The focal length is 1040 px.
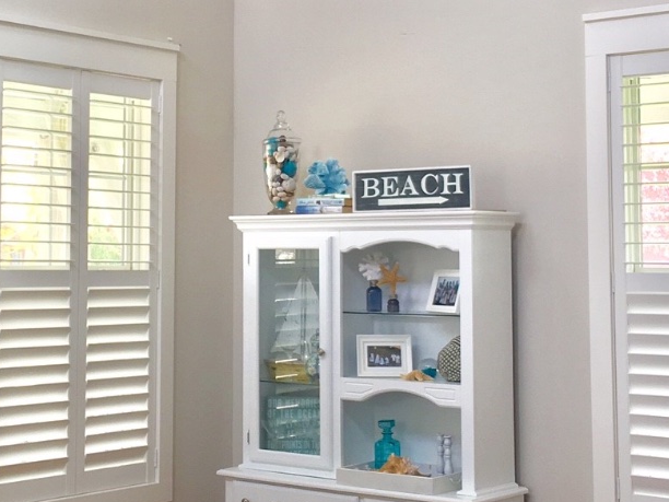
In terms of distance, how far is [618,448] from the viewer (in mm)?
3408

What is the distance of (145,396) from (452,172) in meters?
1.42

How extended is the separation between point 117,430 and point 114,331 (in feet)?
1.19

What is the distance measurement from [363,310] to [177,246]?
2.72ft

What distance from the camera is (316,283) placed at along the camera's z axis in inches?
145

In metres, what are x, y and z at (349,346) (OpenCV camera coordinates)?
(0.05, 0.33, 3.67)

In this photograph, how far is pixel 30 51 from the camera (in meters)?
3.51

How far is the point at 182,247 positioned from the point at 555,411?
1.53 metres

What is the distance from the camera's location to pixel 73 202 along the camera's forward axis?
143 inches

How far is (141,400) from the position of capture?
386 centimetres

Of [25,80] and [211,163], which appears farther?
[211,163]

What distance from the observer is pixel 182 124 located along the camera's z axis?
4.07 metres

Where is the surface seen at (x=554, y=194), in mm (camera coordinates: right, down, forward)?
(734, -190, 3565)

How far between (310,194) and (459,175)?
84 cm

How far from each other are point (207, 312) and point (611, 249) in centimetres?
159

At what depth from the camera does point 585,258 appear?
3501mm

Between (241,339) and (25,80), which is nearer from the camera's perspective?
(25,80)

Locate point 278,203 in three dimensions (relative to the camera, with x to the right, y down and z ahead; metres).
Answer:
(-0.21, -0.17, 3.86)

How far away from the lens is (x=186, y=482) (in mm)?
4062

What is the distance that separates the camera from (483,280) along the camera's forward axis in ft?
11.3

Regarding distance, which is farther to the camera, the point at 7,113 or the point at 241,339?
the point at 241,339
